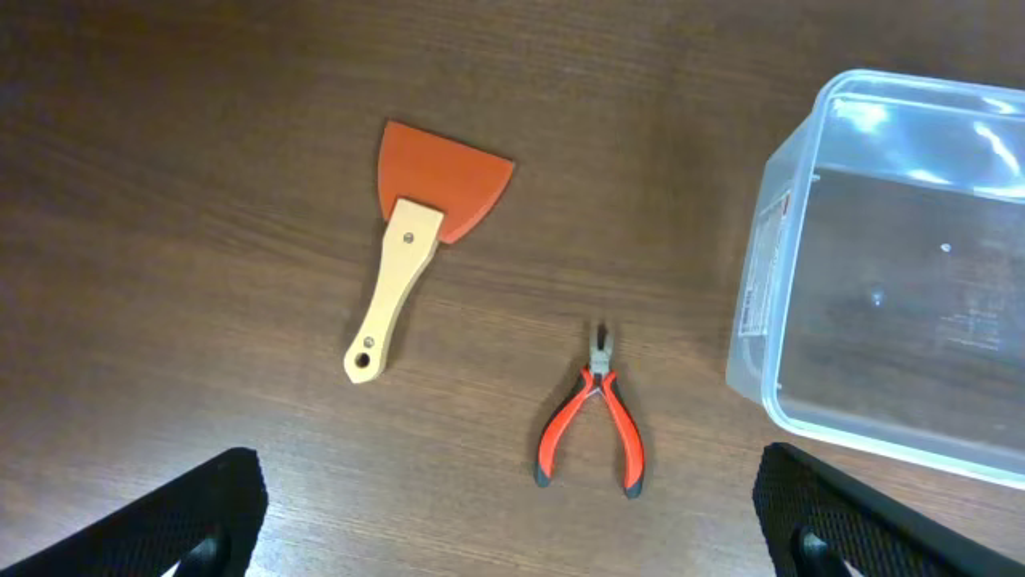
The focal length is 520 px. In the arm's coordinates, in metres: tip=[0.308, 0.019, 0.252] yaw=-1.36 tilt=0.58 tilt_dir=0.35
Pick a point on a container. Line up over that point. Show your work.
Container: pixel (876, 345)
Spot straight below the gripper: (545, 383)
Error right in the picture ≈ 0.218 m
Error up in the picture ≈ 0.027 m
Picture right, in the arm's axes = (cos(yaw), sin(yaw)) = (cos(-1.36), sin(-1.36)) = (0.209, -0.978)
Picture up, in the arm's axes = (-sin(yaw), cos(yaw)) = (0.978, 0.209)
Move = error right · picture right + error up · picture up = 0.218 · (0.209, -0.978) + 0.027 · (0.978, 0.209) = (0.072, -0.208) m
Goal = tip + move = (0.308, 0.019) + (0.072, -0.208) = (0.380, -0.189) m
Length of the move = √(0.072² + (-0.208)²) = 0.220 m
Lined up already (within 0.02 m)? 0.220 ≥ 0.02, so no
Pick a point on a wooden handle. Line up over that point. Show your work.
Wooden handle: pixel (410, 233)
Spot straight below the gripper: (545, 383)
Error right in the picture ≈ -0.092 m
Error up in the picture ≈ 0.101 m
Picture right, in the arm's axes = (cos(yaw), sin(yaw)) = (cos(-1.36), sin(-1.36)) = (0.209, -0.978)
Picture up, in the arm's axes = (-sin(yaw), cos(yaw)) = (0.978, 0.209)
Move = error right · picture right + error up · picture up = -0.092 · (0.209, -0.978) + 0.101 · (0.978, 0.209) = (0.080, 0.111) m
Goal = tip + move = (0.308, 0.019) + (0.080, 0.111) = (0.388, 0.130) m
Length of the move = √(0.080² + 0.111²) = 0.137 m
Lined up already (within 0.02 m)? 0.137 ≥ 0.02, so no
